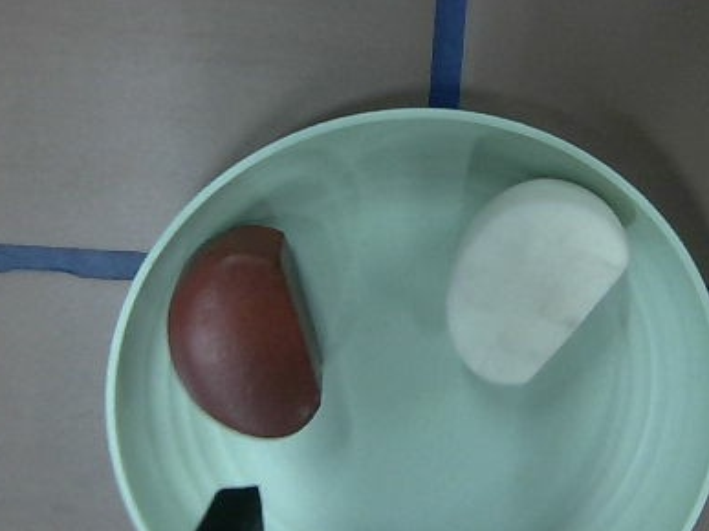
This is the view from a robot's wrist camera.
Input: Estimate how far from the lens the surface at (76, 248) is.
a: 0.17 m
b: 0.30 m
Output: b
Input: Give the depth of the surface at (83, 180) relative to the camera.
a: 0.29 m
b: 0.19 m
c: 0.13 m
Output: a
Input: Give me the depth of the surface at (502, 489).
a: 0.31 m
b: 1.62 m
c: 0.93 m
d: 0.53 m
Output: a
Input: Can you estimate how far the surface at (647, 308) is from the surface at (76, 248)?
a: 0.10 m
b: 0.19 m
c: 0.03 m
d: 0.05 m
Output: b
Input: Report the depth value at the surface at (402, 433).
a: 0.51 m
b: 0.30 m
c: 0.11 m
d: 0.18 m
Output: b
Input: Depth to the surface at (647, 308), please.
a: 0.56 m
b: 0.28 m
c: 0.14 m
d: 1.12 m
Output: b
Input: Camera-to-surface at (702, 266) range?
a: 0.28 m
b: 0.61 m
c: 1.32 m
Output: a
